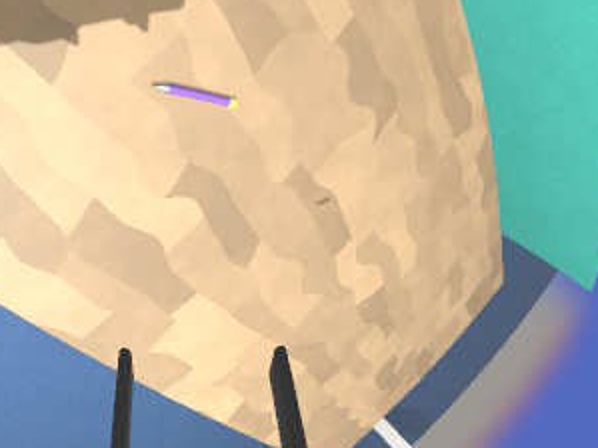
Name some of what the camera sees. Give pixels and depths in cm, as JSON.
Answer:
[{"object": "pen", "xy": [197, 95], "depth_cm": 38.4}]

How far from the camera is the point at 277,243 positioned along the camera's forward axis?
1.770 feet

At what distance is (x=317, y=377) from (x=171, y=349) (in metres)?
0.32

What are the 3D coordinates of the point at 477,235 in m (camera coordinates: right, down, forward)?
(0.362, 0.017, 0.888)

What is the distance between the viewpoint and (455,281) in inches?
36.15

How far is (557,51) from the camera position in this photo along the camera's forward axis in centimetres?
63.7

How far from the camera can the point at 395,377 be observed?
96.6cm

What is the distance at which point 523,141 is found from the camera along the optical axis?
2.888 ft

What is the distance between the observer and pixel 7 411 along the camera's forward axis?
1.19 metres

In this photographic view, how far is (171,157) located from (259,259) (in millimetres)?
179

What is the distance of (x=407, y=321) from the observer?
860mm

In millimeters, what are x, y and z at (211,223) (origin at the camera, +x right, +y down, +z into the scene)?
(-90, -1, 466)

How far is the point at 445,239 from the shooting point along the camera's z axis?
803 millimetres
